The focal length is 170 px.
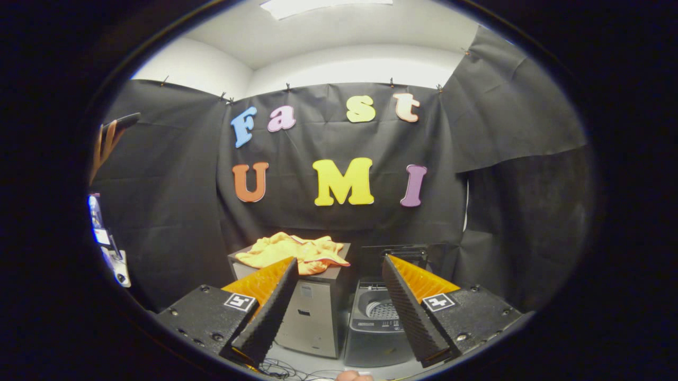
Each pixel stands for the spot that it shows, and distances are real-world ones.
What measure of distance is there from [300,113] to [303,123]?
10.2 centimetres

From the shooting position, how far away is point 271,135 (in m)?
1.04

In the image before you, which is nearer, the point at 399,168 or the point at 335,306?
the point at 335,306

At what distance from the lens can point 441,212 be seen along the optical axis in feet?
3.09

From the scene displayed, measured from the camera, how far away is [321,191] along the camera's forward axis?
1027 mm

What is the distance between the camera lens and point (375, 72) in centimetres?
104.2

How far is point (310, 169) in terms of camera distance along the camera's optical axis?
3.358 feet

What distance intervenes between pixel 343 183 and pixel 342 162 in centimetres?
14.9

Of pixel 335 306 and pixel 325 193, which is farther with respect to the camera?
pixel 325 193

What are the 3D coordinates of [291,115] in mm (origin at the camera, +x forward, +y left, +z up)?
(1019, 362, 607)

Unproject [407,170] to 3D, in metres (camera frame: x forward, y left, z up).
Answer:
(0.978, -0.386, 0.153)

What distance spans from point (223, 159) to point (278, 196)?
59.9 cm

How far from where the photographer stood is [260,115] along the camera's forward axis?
3.409ft

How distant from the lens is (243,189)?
1064 millimetres

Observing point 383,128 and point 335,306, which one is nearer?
point 335,306

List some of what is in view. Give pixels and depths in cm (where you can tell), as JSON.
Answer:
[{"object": "small washing machine", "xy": [373, 322]}, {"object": "yellow cloth", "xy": [293, 252], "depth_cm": 54.3}, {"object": "grey box-like cabinet", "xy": [310, 317], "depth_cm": 42.5}]

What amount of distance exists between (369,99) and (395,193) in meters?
0.74

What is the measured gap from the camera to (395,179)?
38.73 inches
